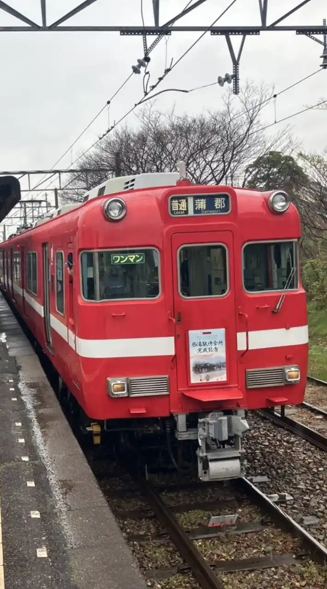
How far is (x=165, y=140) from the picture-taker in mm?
23281

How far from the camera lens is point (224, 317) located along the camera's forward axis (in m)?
5.86

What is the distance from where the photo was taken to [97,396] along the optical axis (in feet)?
19.0

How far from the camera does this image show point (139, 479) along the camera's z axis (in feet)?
22.2

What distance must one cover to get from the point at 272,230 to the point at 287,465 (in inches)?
122

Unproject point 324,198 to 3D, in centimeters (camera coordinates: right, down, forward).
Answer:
(506, -301, 1816)

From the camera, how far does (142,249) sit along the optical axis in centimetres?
590

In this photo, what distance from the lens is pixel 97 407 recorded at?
5.79 metres

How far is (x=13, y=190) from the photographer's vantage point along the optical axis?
14.1 m

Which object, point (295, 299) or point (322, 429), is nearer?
point (295, 299)

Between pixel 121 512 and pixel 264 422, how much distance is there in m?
3.68

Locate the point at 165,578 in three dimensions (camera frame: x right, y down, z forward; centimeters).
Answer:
(2, 242, 492)

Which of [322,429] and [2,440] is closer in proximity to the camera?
[2,440]

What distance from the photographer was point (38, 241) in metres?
10.5

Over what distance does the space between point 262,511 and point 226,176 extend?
1860cm

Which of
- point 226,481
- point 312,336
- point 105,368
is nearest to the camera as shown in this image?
point 105,368

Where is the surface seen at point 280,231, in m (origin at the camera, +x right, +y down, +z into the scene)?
(1.23, -0.67, 6.11)

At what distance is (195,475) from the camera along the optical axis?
6961 mm

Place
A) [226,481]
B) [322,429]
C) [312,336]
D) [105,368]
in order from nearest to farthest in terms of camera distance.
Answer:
[105,368] → [226,481] → [322,429] → [312,336]

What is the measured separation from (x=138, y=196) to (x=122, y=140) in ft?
65.6

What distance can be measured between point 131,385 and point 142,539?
148 cm

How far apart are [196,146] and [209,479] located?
18.8m

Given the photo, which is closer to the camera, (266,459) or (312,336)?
(266,459)
